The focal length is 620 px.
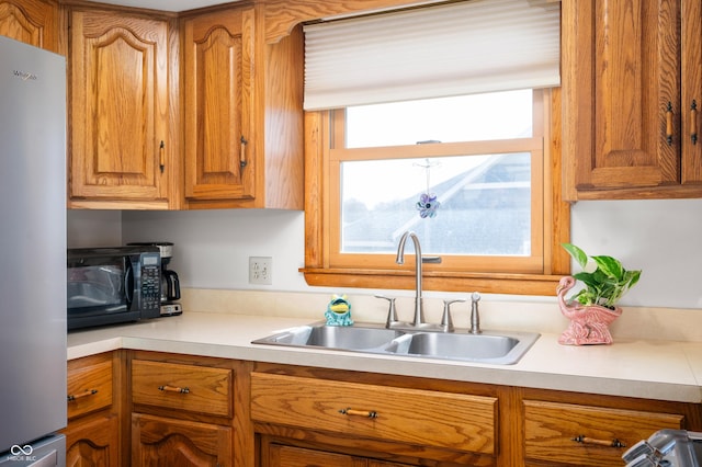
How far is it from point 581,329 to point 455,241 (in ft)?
1.99

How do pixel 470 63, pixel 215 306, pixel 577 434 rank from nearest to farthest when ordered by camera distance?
pixel 577 434
pixel 470 63
pixel 215 306

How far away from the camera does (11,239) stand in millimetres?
1478

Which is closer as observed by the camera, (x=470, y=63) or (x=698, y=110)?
(x=698, y=110)

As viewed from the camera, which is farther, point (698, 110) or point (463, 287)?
point (463, 287)

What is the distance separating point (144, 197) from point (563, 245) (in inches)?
60.2

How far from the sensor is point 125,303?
235 cm

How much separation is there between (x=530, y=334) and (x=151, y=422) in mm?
1300

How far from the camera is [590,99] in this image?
181 centimetres

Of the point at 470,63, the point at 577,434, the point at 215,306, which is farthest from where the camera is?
the point at 215,306

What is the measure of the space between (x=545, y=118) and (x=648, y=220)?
0.49 m

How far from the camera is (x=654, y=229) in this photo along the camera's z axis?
2031 millimetres

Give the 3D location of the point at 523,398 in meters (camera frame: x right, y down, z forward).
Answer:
(0.45, 0.43, 1.61)

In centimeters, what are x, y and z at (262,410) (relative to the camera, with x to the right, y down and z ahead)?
(-27, 54, 190)

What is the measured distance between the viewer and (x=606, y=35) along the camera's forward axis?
1788 millimetres

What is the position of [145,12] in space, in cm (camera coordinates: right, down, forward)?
(-78, -84, 237)

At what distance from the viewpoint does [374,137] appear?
99.2 inches

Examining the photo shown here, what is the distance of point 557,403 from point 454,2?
4.79 feet

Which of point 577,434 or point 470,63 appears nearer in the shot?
point 577,434

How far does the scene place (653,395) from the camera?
4.82 ft

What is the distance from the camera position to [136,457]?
2.11 metres

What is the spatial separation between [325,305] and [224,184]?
620 millimetres

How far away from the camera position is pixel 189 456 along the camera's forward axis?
6.65 ft
